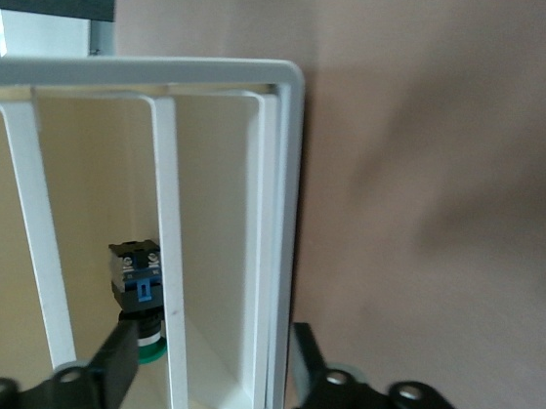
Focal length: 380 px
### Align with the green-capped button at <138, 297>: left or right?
left

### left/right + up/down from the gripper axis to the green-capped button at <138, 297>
left by 7.6 centimetres and down by 3.0 centimetres

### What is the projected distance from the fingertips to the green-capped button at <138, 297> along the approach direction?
16.5 centimetres

